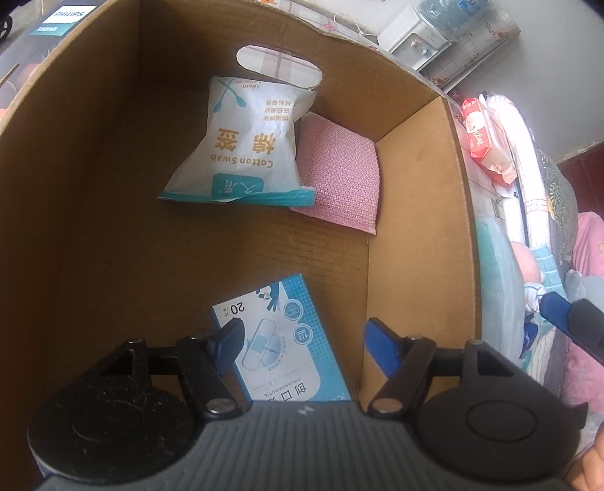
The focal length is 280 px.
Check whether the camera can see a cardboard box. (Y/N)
Y
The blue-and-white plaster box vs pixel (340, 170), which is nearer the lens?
The blue-and-white plaster box
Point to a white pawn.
Not in frame
